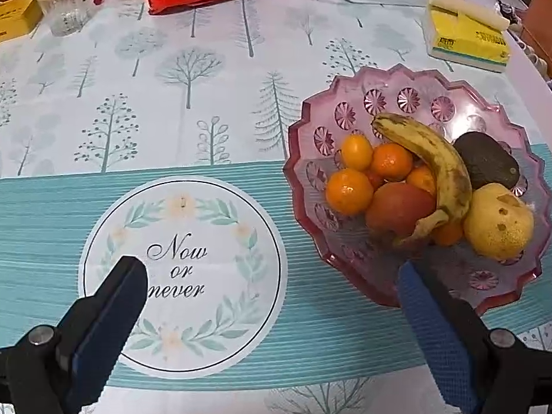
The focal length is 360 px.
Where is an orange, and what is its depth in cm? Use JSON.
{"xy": [350, 193], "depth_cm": 30.6}
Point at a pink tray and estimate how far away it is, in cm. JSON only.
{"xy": [451, 108], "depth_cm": 37.7}
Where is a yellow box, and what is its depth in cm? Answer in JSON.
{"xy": [6, 20], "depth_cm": 54.0}
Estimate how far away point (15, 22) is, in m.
0.546
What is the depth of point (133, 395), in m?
0.252
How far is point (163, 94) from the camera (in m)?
0.455
